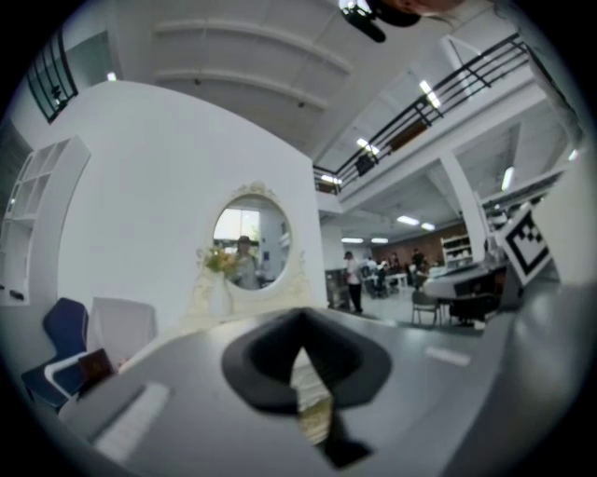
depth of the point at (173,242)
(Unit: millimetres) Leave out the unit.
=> 597
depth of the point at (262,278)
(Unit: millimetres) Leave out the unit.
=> 759
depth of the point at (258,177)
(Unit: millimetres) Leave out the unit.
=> 860
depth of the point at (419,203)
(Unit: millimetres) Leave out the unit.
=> 3067
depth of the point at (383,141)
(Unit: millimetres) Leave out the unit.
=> 2185
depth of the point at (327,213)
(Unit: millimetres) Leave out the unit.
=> 3030
